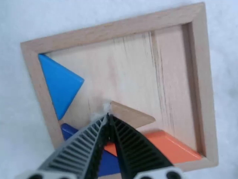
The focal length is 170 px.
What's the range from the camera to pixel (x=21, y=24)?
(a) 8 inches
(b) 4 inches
b
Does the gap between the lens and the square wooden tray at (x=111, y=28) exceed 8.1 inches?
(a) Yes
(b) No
b
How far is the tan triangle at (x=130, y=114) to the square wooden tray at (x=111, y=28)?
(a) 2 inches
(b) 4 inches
a
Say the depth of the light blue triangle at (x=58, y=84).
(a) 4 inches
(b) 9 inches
a
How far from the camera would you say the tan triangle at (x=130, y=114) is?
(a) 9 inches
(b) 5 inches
b
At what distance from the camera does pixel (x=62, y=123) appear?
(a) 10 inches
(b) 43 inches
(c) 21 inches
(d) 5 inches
d
